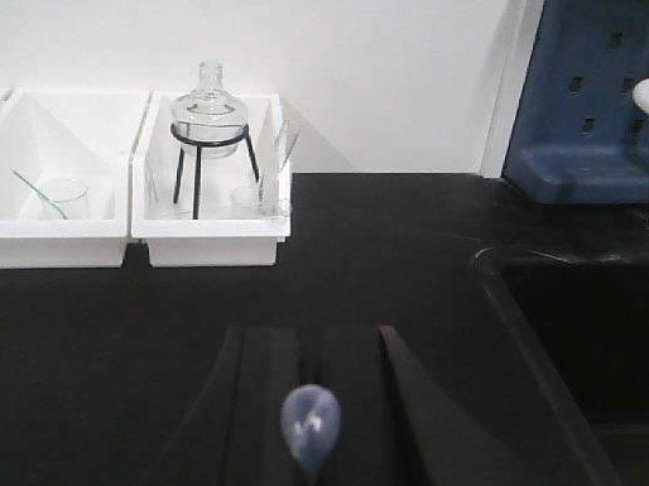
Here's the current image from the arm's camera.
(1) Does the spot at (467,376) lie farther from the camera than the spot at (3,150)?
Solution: No
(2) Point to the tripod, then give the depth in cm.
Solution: (197,165), 61.9 centimetres
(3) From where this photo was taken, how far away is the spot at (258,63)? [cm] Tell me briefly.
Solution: 74.2 centimetres.
